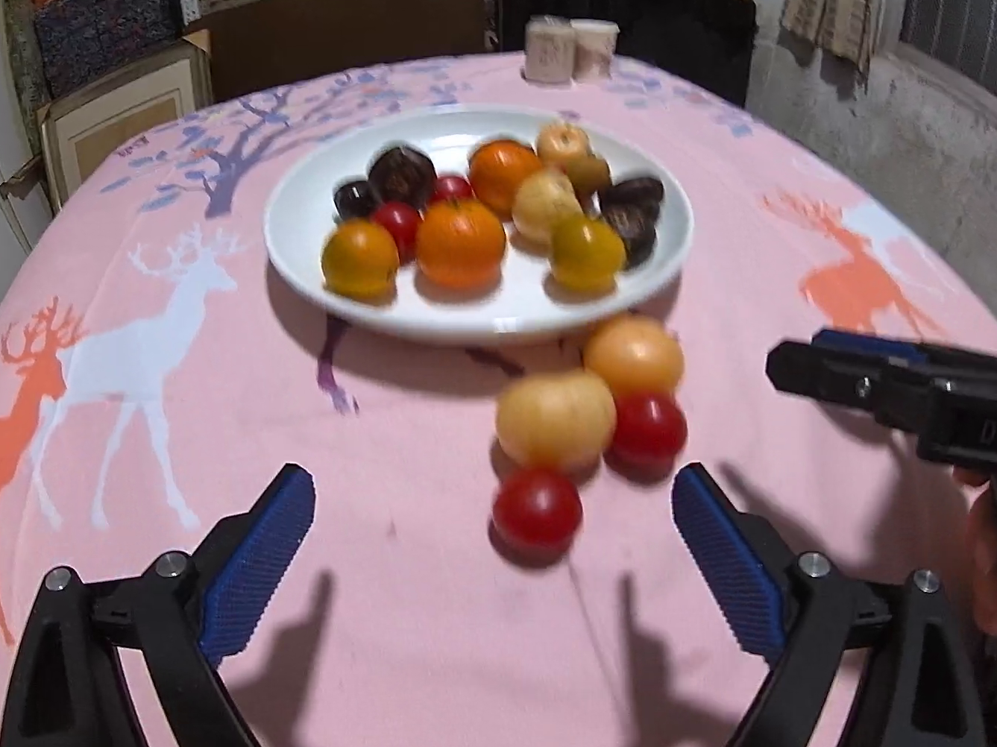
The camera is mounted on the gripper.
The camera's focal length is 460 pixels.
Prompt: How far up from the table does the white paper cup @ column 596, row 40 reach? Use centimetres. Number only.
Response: 8.0

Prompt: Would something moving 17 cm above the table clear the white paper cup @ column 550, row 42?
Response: yes

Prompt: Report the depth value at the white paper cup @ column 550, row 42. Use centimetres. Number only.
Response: 48.8

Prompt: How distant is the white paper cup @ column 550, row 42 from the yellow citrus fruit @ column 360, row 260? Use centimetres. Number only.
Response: 46.7

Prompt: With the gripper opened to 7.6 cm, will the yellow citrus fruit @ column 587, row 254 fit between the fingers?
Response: yes

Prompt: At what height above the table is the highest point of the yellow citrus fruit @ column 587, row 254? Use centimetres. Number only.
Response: 4.1

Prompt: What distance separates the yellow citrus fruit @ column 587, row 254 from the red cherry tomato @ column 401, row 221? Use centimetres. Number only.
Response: 9.8

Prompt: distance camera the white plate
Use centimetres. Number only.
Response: 25.8

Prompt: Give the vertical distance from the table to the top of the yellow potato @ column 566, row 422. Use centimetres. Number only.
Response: 3.5

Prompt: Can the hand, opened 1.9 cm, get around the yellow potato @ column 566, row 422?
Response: no

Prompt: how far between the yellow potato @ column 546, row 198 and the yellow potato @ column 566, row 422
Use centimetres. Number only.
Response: 13.4

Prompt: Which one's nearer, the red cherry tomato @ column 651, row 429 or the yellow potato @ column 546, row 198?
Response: red cherry tomato

